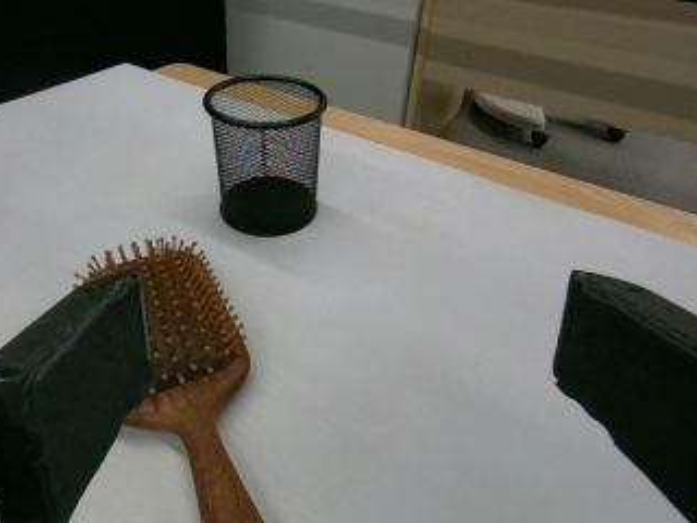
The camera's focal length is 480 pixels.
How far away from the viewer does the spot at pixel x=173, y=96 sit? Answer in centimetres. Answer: 57.3
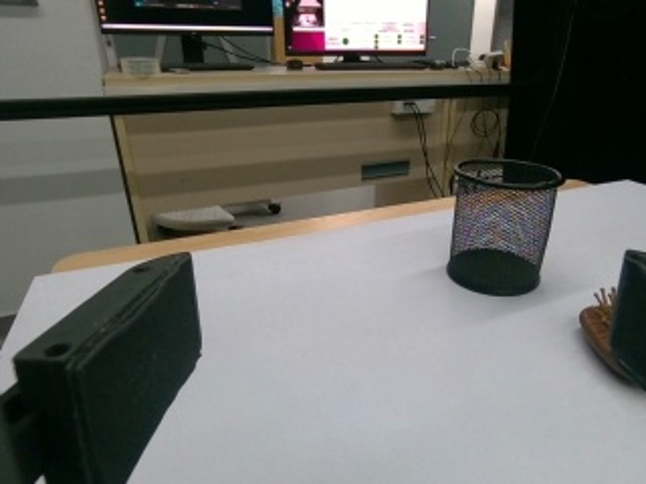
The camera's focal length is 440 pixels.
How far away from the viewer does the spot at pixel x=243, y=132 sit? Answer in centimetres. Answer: 146.4
